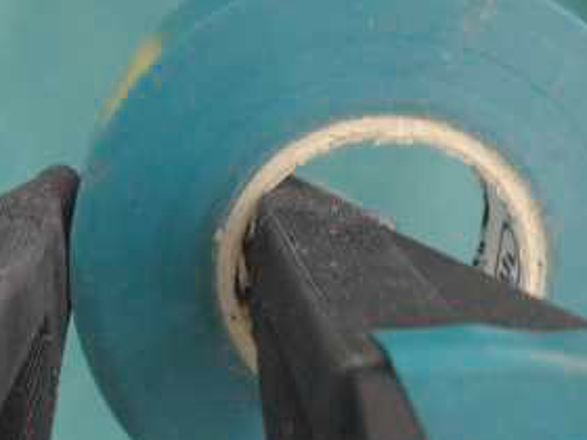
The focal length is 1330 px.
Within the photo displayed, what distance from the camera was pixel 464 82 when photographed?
0.134m

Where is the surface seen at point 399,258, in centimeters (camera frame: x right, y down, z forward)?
(0.9, 0.3, 11.5)

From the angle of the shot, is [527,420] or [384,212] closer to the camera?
[527,420]

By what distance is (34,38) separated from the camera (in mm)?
394

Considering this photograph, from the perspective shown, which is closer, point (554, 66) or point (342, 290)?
point (342, 290)

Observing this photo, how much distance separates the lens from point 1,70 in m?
0.393

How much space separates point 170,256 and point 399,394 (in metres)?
0.057

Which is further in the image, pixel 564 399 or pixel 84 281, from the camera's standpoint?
pixel 84 281

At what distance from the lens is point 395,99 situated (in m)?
0.134

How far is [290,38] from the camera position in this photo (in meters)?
0.131

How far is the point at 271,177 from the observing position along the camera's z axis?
13.7 cm

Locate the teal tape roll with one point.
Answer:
(372, 208)

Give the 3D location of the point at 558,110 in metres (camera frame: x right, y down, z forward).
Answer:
(0.026, -0.011, 0.135)

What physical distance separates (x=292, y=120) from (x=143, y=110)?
0.59 inches

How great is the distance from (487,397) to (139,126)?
2.32 inches

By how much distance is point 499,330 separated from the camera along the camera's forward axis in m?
0.097

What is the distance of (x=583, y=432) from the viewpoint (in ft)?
0.267

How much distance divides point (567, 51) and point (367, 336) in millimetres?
50
